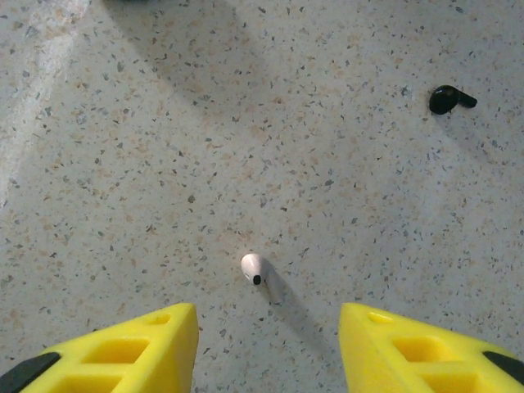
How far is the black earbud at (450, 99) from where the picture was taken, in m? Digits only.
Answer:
0.184
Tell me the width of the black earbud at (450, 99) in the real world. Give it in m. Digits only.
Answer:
0.013
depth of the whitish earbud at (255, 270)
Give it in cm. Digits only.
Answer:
15.2
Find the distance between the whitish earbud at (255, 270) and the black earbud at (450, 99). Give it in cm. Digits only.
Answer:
14.8
